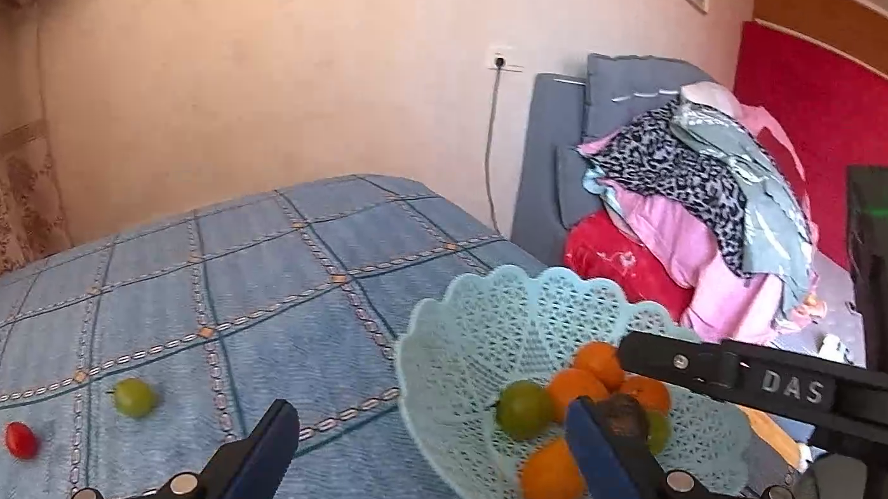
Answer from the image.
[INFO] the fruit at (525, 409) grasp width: 3.3 cm.
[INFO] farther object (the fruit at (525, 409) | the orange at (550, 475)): The fruit.
